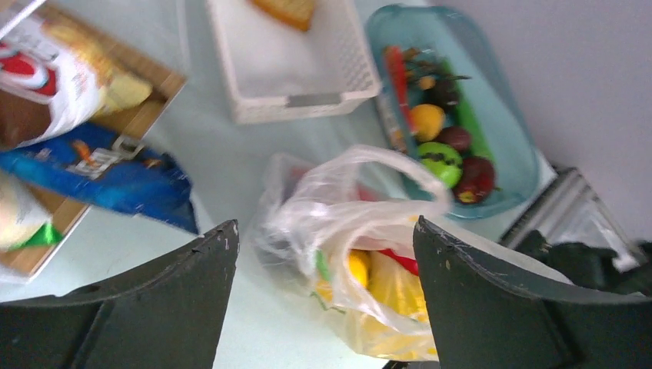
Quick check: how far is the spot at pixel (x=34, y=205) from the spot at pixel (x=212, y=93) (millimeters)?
Close to 247 millimeters.

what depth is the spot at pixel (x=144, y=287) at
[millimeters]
75 millimeters, roughly.

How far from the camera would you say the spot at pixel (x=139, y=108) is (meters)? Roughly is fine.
About 0.42 meters.

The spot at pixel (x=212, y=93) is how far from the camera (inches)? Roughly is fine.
That's 19 inches.

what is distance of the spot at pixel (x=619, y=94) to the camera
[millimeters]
That's 584 millimeters.

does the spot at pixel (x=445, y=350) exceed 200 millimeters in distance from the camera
No.

